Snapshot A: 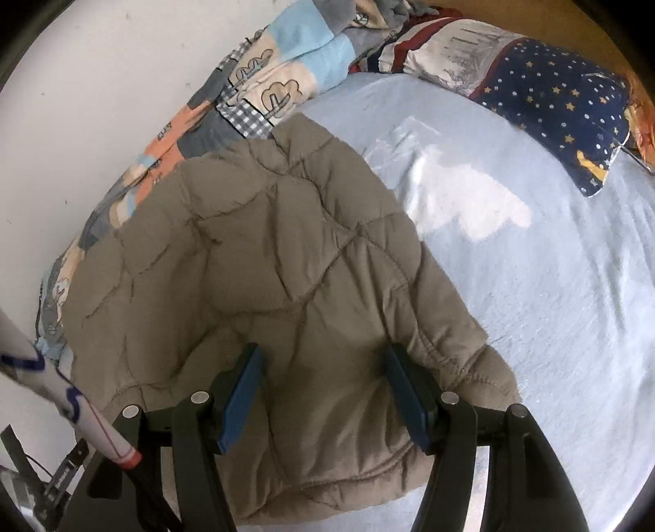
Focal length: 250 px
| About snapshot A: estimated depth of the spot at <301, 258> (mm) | 136 |
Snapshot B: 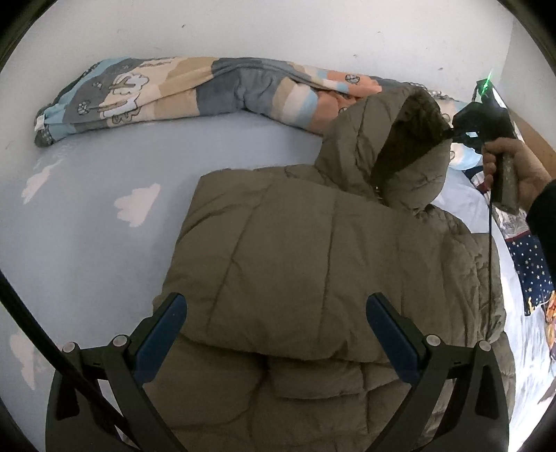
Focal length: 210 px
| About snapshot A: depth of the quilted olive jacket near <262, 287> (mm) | 134 |
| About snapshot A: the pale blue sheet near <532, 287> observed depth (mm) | 145 |
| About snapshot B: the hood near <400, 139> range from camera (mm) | 386 |
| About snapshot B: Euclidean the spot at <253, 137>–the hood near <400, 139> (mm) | 324 |
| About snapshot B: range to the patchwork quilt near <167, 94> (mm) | 375 |
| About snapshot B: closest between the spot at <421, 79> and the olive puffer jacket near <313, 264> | olive puffer jacket near <313, 264> |
